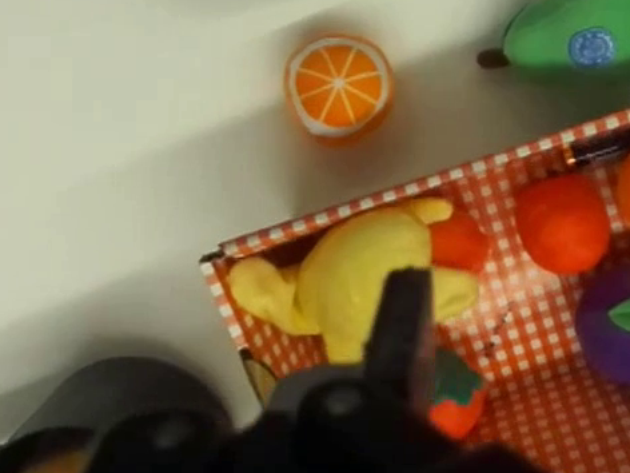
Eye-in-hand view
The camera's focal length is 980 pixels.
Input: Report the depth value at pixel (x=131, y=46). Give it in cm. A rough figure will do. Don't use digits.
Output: fifty-three centimetres
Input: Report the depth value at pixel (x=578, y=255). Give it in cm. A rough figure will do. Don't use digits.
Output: forty-nine centimetres
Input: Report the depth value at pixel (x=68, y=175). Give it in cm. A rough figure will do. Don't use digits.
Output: fifty-five centimetres
